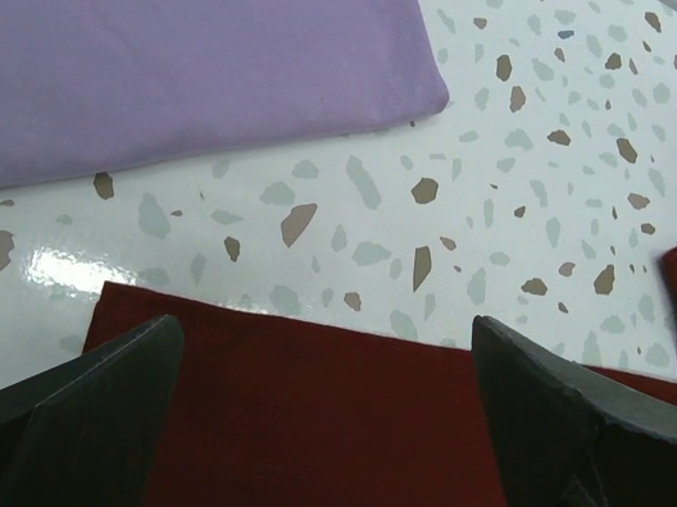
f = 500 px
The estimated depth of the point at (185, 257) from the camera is 9 in.
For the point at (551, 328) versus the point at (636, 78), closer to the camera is the point at (551, 328).
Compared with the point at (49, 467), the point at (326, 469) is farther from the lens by 6 in.
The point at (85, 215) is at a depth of 9 in.
